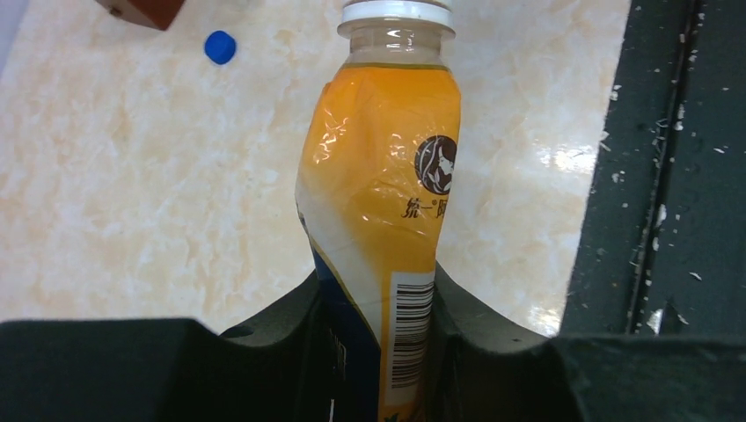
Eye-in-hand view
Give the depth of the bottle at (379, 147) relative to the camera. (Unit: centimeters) The depth is 8.2 centimeters.
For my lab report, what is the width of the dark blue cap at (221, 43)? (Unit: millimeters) That'd be about 30 millimeters.
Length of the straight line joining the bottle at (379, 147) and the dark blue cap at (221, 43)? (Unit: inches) The distance is about 13.8 inches.
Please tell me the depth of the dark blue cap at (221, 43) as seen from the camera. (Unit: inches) Looks like 14.3 inches.
